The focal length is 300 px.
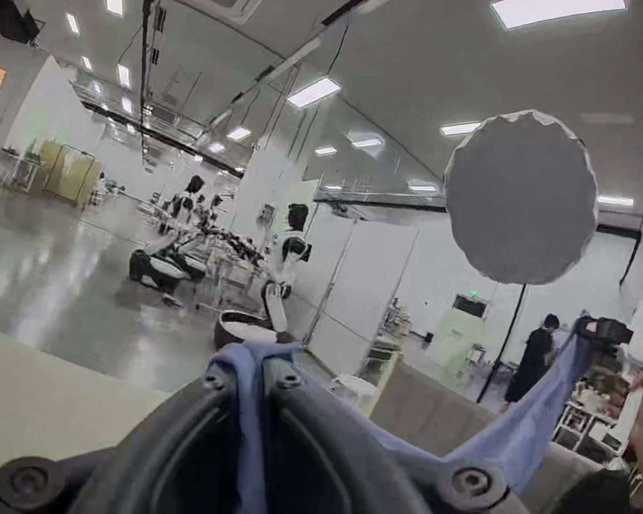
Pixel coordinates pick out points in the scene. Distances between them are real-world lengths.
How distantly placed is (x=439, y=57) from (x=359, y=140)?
3.82 m

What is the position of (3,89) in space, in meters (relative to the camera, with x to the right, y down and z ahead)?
(-6.183, -3.367, 2.884)

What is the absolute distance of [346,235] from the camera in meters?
3.87

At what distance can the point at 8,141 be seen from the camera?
3.31 metres

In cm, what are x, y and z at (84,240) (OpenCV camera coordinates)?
(-372.1, -20.1, 371.6)

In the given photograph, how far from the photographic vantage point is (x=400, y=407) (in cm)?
129.4

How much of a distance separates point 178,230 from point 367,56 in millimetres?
4645

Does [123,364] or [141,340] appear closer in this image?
[123,364]

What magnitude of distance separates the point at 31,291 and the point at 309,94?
4349mm

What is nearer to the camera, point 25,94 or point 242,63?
point 25,94

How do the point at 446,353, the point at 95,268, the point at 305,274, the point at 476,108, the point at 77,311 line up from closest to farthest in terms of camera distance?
1. the point at 77,311
2. the point at 95,268
3. the point at 305,274
4. the point at 476,108
5. the point at 446,353

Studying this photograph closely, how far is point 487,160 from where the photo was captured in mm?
1342

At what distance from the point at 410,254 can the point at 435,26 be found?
11.926ft

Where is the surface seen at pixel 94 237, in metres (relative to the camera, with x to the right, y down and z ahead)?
(-3.948, -0.288, 4.220)

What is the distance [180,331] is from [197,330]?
0.831 ft

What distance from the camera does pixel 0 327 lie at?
1050 mm

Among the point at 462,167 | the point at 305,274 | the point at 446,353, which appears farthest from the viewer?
the point at 446,353

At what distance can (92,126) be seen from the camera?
5812 mm

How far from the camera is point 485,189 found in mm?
1377

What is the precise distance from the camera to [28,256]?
6.993 ft

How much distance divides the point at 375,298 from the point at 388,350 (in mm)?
1552

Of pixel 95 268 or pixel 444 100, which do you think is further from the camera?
pixel 444 100

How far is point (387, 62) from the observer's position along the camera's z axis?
4.83m
